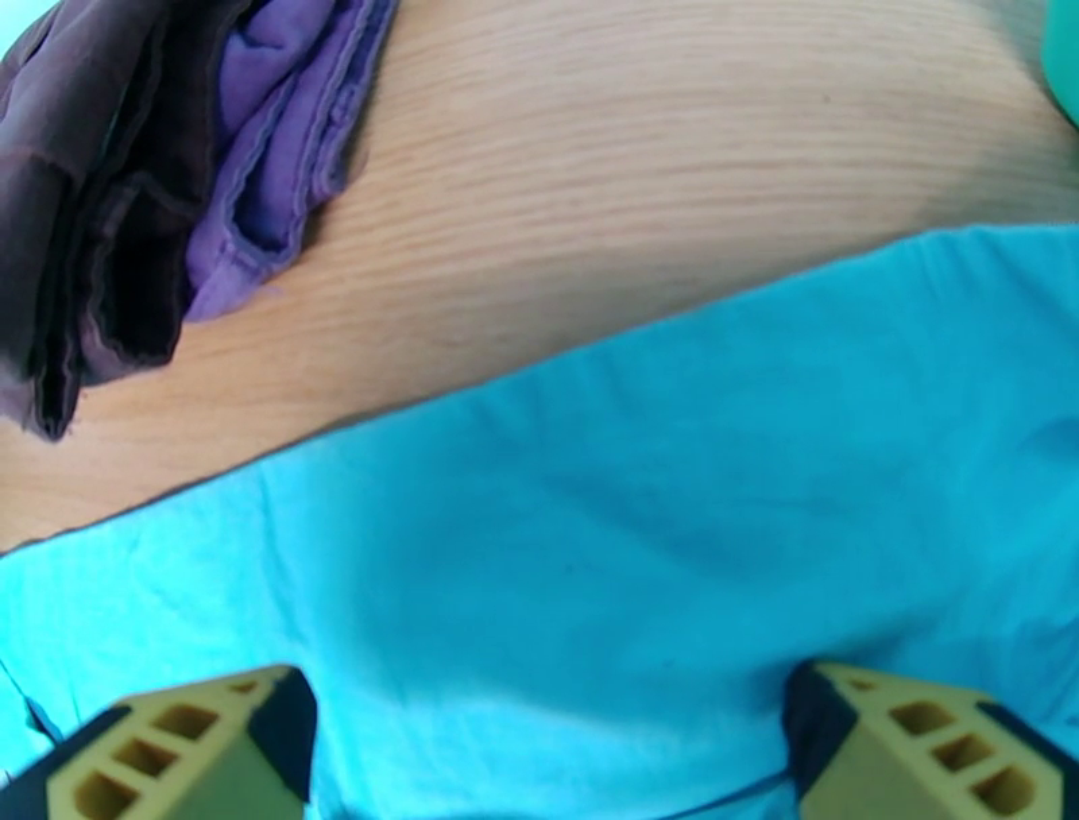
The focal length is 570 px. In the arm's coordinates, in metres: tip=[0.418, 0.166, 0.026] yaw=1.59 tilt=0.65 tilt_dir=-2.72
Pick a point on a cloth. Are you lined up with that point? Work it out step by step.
Cloth: at (548, 584)
Where the gripper would land if it went straight down: (585, 682)
Gap right in the image ≈ -0.007 m
Gap up in the image ≈ 0.019 m
Image right, in the arm's axes = (cos(yaw), sin(yaw)) = (cos(1.59), sin(1.59)) = (-0.019, 1.000)
Image up, in the arm's axes = (-sin(yaw), cos(yaw)) = (-1.000, -0.019)
Move = gap right × image right + gap up × image up = -0.007 × (-0.019, 1.000) + 0.019 × (-1.000, -0.019) = (-0.019, -0.007) m
Goal = tip + move = (0.418, 0.166) + (-0.019, -0.007) = (0.399, 0.159) m
Length of the move = √((-0.019)² + (-0.007)²) = 0.02025 m
Lined up (within 0.02 m)? 0.02025 ≥ 0.02, so no
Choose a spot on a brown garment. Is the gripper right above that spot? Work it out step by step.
Brown garment: at (122, 184)
Where the gripper would land if it went straight down: (585, 682)
Gap right in the image ≈ -0.091 m
Gap up in the image ≈ 0.104 m
Image right, in the arm's axes = (cos(yaw), sin(yaw)) = (cos(1.59), sin(1.59)) = (-0.019, 1.000)
Image up, in the arm's axes = (-sin(yaw), cos(yaw)) = (-1.000, -0.019)
Move = gap right × image right + gap up × image up = -0.091 × (-0.019, 1.000) + 0.104 × (-1.000, -0.019) = (-0.102, -0.093) m
Goal = tip + move = (0.418, 0.166) + (-0.102, -0.093) = (0.316, 0.073) m
Length of the move = √((-0.102)² + (-0.093)²) = 0.138 m
Lined up (within 0.02 m)? 0.138 ≥ 0.02, so no
